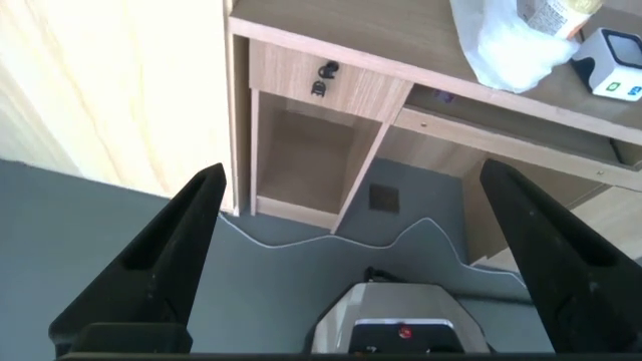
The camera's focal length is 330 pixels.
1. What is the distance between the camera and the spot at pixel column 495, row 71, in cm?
It's about 51.9 centimetres away.
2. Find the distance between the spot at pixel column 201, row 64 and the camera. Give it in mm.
Roughly 597 millimetres.
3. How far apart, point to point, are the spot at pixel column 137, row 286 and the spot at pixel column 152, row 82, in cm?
Around 67.8 centimetres, point to point.
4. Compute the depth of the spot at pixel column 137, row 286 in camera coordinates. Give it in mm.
Maybe 77 millimetres.
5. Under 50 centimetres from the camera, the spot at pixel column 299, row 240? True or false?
false
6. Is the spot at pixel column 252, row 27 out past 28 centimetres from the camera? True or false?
true
